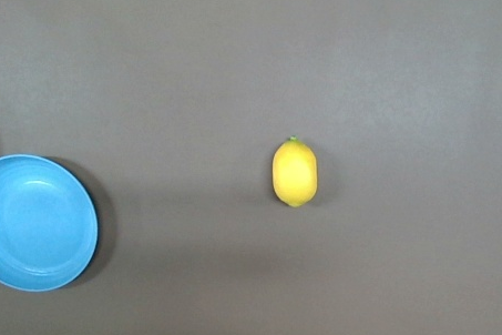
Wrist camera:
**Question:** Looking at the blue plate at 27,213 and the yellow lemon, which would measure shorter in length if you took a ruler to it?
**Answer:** the yellow lemon

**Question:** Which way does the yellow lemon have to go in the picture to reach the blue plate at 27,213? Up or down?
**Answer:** down

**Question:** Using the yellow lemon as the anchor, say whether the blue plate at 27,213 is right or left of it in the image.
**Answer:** left

